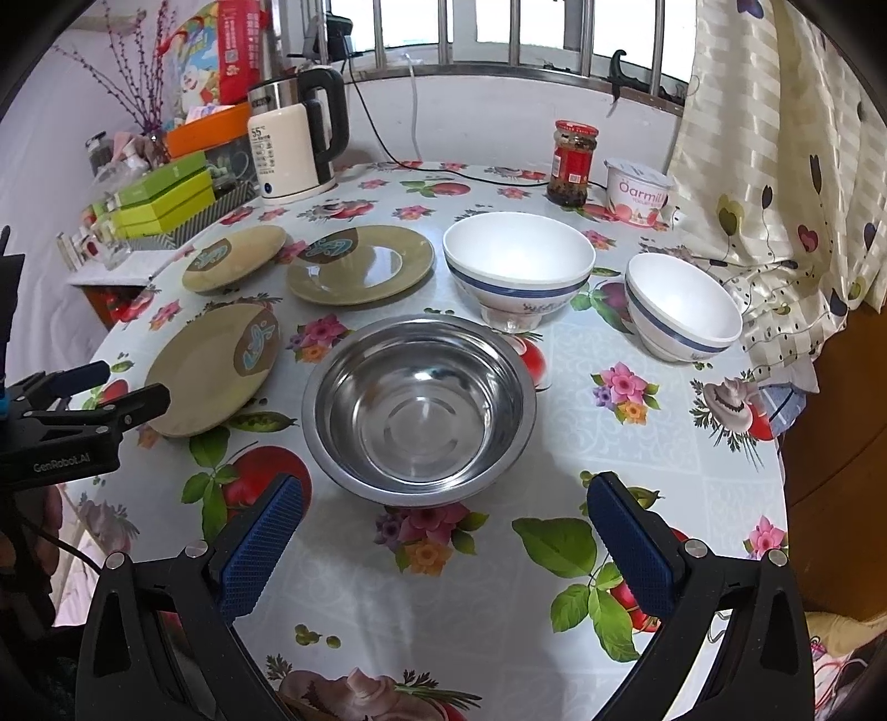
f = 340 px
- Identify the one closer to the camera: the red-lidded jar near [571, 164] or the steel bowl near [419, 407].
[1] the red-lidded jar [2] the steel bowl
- 2
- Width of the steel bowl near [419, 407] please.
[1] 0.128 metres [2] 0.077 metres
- 1
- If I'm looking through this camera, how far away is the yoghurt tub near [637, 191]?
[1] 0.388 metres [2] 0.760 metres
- 1
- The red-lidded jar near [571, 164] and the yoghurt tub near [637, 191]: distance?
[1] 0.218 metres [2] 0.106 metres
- 2
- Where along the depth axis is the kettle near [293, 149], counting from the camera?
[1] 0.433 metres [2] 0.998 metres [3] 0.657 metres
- 1
